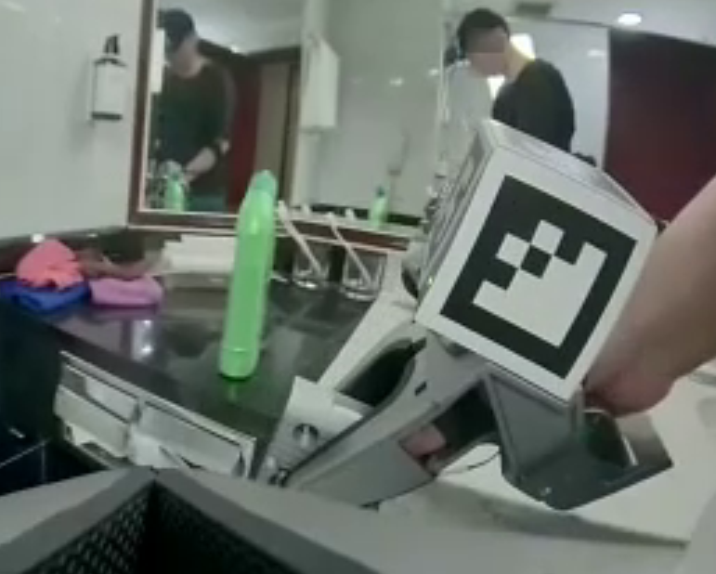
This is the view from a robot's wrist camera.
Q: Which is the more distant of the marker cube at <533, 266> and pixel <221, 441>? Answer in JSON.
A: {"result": "pixel <221, 441>"}
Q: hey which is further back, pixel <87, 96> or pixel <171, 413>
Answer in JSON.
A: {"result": "pixel <87, 96>"}
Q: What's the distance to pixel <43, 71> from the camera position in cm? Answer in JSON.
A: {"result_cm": 51.0}
